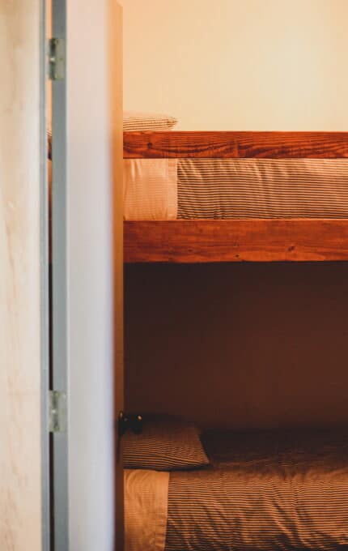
### The metal hinge at pixel (x=57, y=58) to the striped pillow at pixel (x=164, y=446), how far? Give it in cm.
157

### Depth reading at the striped pillow at pixel (x=164, y=446)? Give it in cm.
300

### Range to the metal hinge at pixel (x=57, y=58)? Give it in cm.
198

### How far does the camera sit from the point at (x=233, y=370)? Give it in cm.
388

### Find the distance between the point at (x=7, y=40) and the camera. Give it in cm.
190

### How far is the point at (x=265, y=113) from me, looking through this camera? Give it in cm.
395

### So how far away from us is the point at (x=292, y=223) in this picture? Give it in cm.
276

